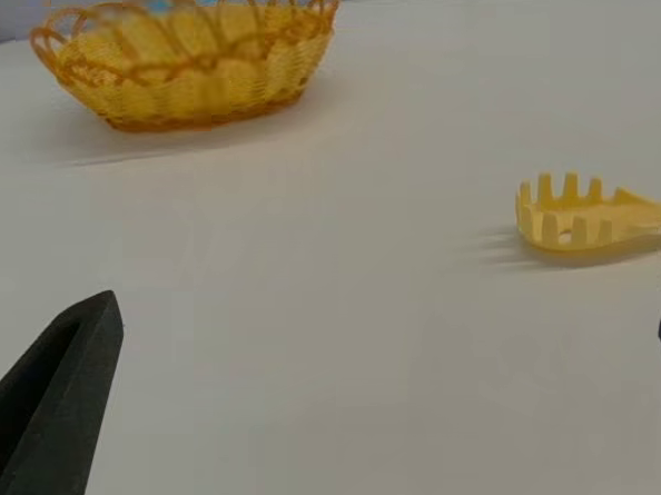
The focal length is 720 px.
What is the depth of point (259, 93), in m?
0.41
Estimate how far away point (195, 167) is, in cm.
38.9
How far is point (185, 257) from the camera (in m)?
0.32
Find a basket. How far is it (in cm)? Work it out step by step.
Location: (175, 65)
Edges: (58, 82), (332, 32)
Apparent size = √((332 - 58)² + (82 - 32)²) = 279 px
Physical size ≈ 15.9 cm
Depth = focal length × physical size / apparent size = 720 × 15.9 / 279 = 41.0 cm
